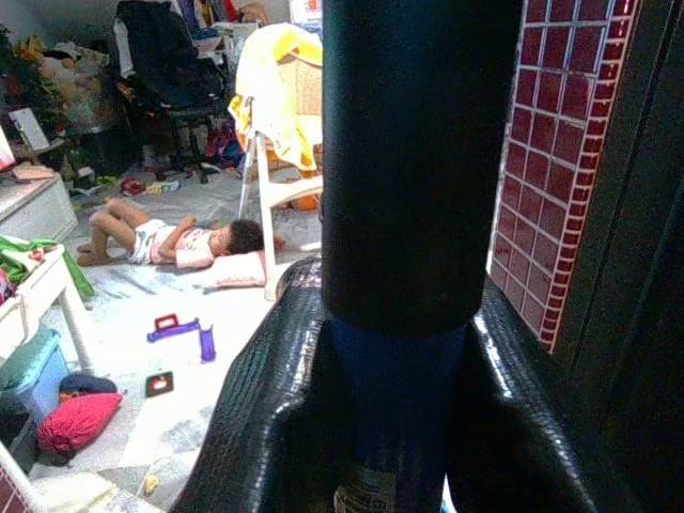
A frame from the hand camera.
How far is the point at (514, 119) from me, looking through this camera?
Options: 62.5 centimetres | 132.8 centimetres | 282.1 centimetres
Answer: 62.5 centimetres
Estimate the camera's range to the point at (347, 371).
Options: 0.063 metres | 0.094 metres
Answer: 0.063 metres
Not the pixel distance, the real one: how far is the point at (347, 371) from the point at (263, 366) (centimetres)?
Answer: 1.2 centimetres.
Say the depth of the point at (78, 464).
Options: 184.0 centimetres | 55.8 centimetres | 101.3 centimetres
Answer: 101.3 centimetres
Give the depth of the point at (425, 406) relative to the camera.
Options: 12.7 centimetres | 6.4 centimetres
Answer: 6.4 centimetres
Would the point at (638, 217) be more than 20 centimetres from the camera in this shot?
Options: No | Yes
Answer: Yes
